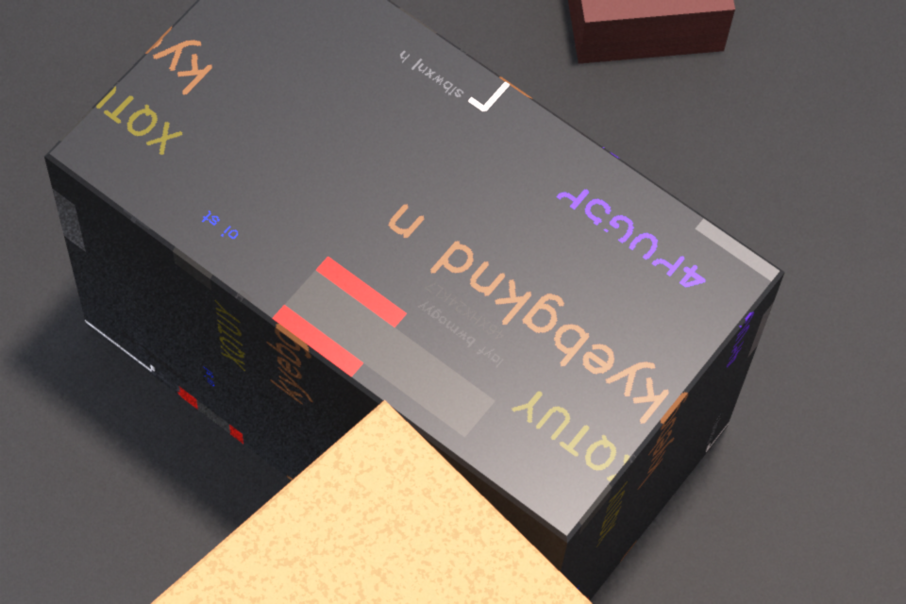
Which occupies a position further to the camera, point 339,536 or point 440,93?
point 440,93

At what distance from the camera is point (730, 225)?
1.812 ft

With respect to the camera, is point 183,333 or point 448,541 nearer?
point 448,541

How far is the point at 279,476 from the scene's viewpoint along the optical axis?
52.2 cm

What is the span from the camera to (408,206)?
46.1 centimetres

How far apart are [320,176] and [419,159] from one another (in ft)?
0.064

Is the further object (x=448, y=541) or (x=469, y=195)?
(x=469, y=195)

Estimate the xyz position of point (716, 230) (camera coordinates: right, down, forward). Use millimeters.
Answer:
(51, -14, 461)

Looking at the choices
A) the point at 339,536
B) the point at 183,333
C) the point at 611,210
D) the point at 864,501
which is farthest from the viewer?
the point at 864,501

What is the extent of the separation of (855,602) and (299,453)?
0.124 m

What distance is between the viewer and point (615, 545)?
19.38 inches

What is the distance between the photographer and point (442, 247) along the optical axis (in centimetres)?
45.7

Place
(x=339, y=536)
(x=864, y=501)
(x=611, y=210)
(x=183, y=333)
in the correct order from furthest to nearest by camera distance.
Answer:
(x=864, y=501), (x=183, y=333), (x=611, y=210), (x=339, y=536)

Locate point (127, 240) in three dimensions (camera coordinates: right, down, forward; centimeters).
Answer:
(-6.3, -1.2, 46.9)

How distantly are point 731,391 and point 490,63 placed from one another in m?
0.113

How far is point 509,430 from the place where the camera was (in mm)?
442

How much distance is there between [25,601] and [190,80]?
0.120 m

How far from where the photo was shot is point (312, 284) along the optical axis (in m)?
0.453

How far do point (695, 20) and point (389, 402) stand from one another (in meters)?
0.157

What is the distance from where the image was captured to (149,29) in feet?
1.865

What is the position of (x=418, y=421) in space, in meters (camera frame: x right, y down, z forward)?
(-0.006, 0.022, 0.442)

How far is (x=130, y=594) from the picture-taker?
51.0 centimetres

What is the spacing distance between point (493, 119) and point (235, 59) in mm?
52
